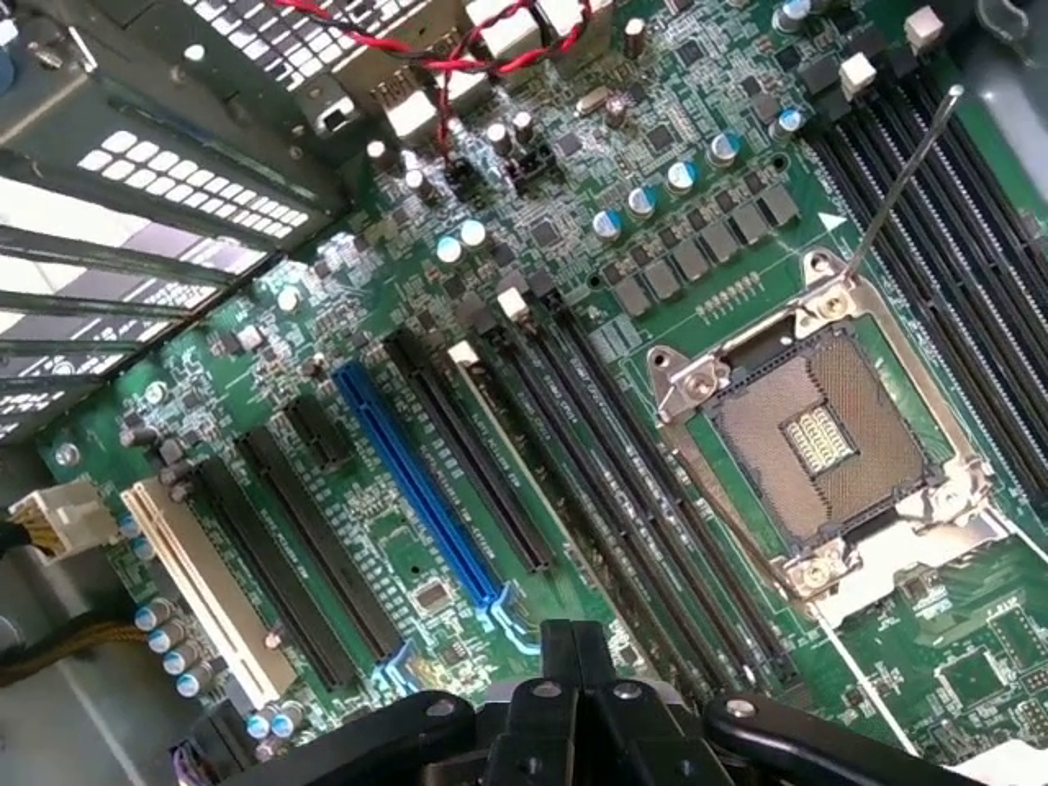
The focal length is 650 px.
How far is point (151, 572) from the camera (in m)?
0.224
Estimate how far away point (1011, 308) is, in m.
0.189
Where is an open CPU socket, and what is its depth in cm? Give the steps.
Pixel: (826, 434)
Edges: (717, 512), (932, 378)
Span in the image = sqrt((932 - 717)**2 + (512 - 378)**2) = 253 px
Real span ~ 7.8 cm
Distance from the camera = focal length * real span / span in the image = 650 * 7.8 / 253 = 20.0 cm
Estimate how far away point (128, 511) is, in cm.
22.6
